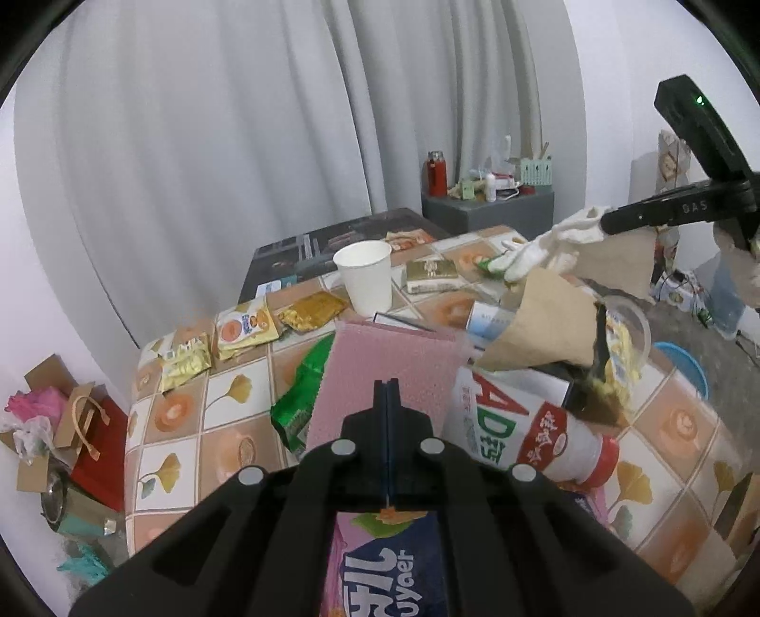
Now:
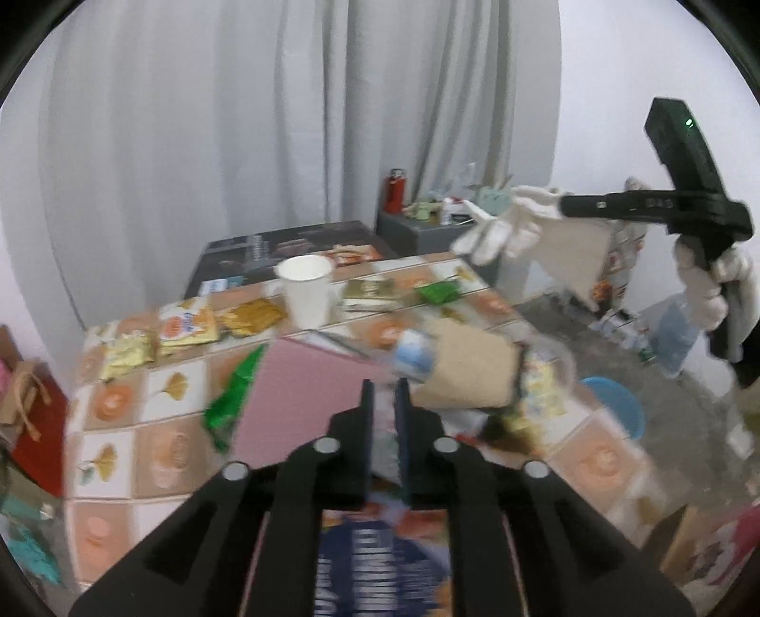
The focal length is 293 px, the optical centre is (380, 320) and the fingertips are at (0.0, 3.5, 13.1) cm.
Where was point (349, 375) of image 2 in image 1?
[425, 354]
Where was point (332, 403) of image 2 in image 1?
[408, 384]
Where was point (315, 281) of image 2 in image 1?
[375, 265]
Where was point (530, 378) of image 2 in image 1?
[609, 339]
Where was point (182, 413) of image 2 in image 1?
[247, 414]
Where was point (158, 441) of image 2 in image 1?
[223, 445]
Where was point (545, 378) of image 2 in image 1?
[622, 340]
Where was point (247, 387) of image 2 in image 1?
[314, 380]
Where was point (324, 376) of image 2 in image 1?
[397, 358]
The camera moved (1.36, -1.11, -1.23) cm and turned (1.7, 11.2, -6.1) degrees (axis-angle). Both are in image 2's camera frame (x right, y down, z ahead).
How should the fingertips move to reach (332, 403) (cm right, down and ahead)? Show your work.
Same point in image 1: (408, 384)
Lens distortion: too large to triangulate
Depth ≈ 17.4 cm
Right of the camera ≈ -2.9 cm
Down from the camera ≈ 5.1 cm
From the fingertips = (right, down, depth) − fingertips = (-2.9, 5.1, 17.4) − (0.0, 3.5, 13.1) = (-2.9, 1.6, 4.3) cm
Would closing now pinch that exact spot? no
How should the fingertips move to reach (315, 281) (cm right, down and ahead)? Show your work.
Same point in image 1: (375, 265)
Lens distortion: small
Without the rotation = (375, 265) rotated by (-1.7, -11.2, 6.1) degrees = (323, 270)
Parallax in y = 270 − 281 = -11 px
Pixels from centre = 270 − 320 = -50 px
Depth = (focal length × move down − pixels from centre × move ahead) ÷ parallax = (293 × (-1.11) − (-50) × (-1.23)) ÷ (-11) = (-325.23 − 61.5) ÷ (-11) = -386.73 ÷ (-11) = 35.2 cm
Right of the camera ≈ -8.0 cm
Down from the camera ≈ -4.8 cm
From the fingertips = (right, down, depth) − fingertips = (-8.0, -4.8, 35.2) − (0.0, 3.5, 13.1) = (-8.0, -8.3, 22.1) cm
Would closing now pinch that exact spot? no
